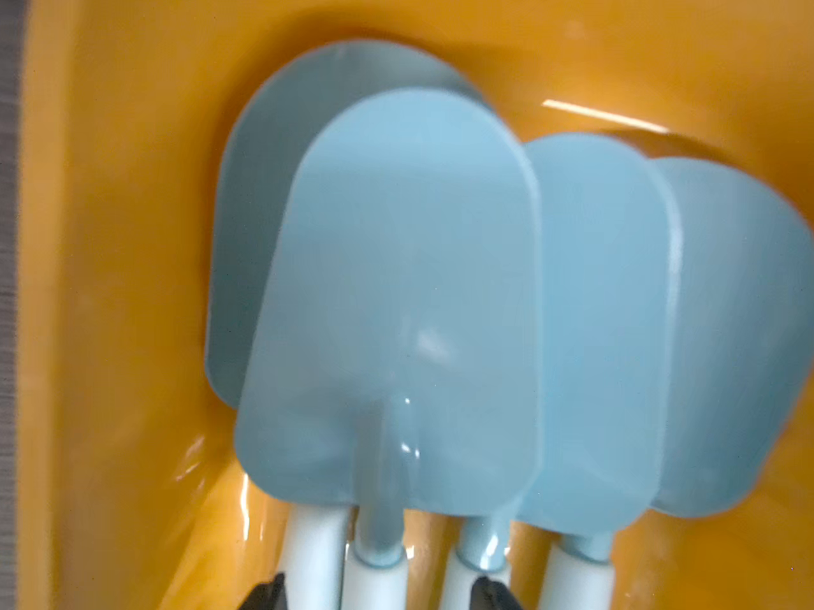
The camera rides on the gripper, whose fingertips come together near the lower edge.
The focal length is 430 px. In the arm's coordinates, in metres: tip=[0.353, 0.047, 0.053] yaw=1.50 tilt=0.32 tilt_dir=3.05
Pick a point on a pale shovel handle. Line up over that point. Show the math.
Pale shovel handle: pixel (315, 537)
Going straight down, the gripper lands at: (370, 576)
Gap right in the picture ≈ -0.015 m
Gap up in the picture ≈ 0.008 m
Picture right, in the arm's axes = (cos(yaw), sin(yaw)) = (cos(1.50), sin(1.50)) = (0.071, 0.997)
Picture up, in the arm's axes = (-sin(yaw), cos(yaw)) = (-0.997, 0.071)
Move = gap right × picture right + gap up × picture up = -0.015 × (0.071, 0.997) + 0.008 × (-0.997, 0.071) = (-0.009, -0.014) m
Target = tip + move = (0.353, 0.047) + (-0.009, -0.014) = (0.344, 0.033) m
Length of the move = √((-0.009)² + (-0.014)²) = 0.017 m
Already lined up (within 0.02 m)? 0.017 < 0.02, so yes
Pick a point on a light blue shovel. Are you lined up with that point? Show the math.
Light blue shovel: pixel (391, 415)
Going straight down, the gripper lands at: (370, 576)
Gap right in the picture ≈ 0.004 m
Gap up in the picture ≈ 0.041 m
Picture right, in the arm's axes = (cos(yaw), sin(yaw)) = (cos(1.50), sin(1.50)) = (0.071, 0.997)
Picture up, in the arm's axes = (-sin(yaw), cos(yaw)) = (-0.997, 0.071)
Move = gap right × picture right + gap up × picture up = 0.004 × (0.071, 0.997) + 0.041 × (-0.997, 0.071) = (-0.041, 0.007) m
Target = tip + move = (0.353, 0.047) + (-0.041, 0.007) = (0.312, 0.054) m
Length of the move = √((-0.041)² + 0.007²) = 0.042 m
Lined up (within 0.02 m)? 0.042 ≥ 0.02, so no
